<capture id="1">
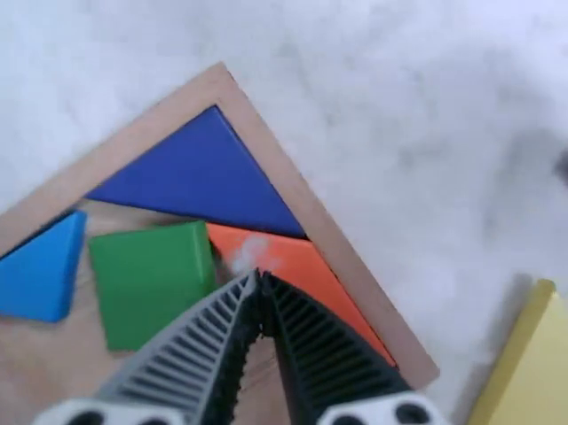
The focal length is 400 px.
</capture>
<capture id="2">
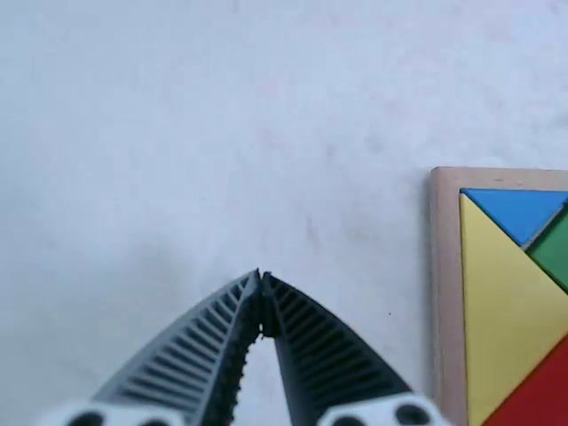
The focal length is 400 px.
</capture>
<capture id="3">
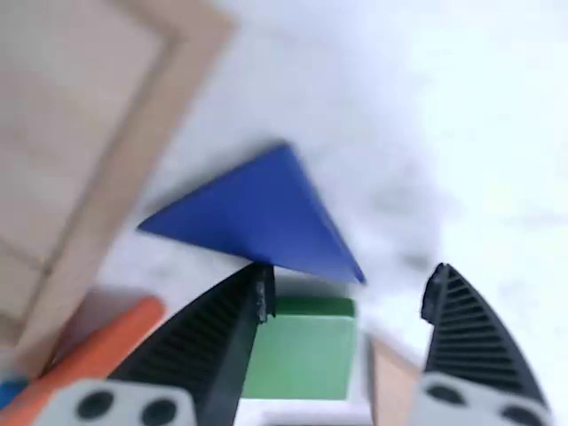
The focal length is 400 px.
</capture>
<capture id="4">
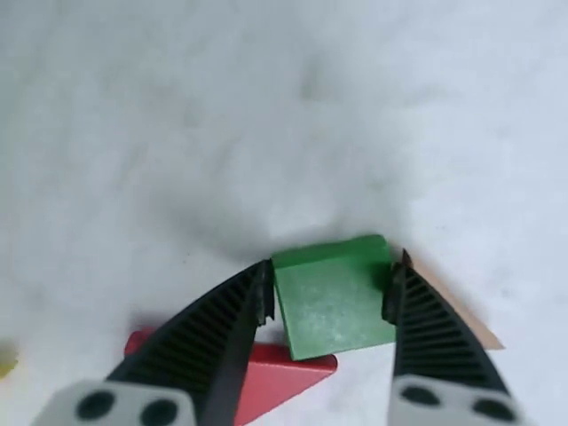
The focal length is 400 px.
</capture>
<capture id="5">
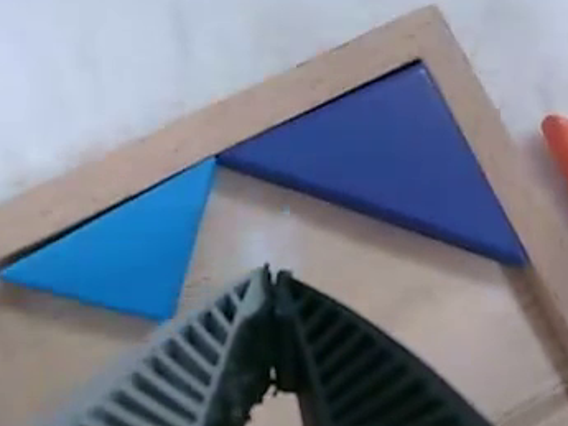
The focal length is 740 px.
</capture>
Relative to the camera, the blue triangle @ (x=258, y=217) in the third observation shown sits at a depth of 12 centimetres.
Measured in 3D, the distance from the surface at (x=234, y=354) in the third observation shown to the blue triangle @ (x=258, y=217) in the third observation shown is 4 centimetres.
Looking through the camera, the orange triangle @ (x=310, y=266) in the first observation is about 12 centimetres away.
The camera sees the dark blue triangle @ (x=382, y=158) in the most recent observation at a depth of 15 centimetres.
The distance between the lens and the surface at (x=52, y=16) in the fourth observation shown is 9 centimetres.
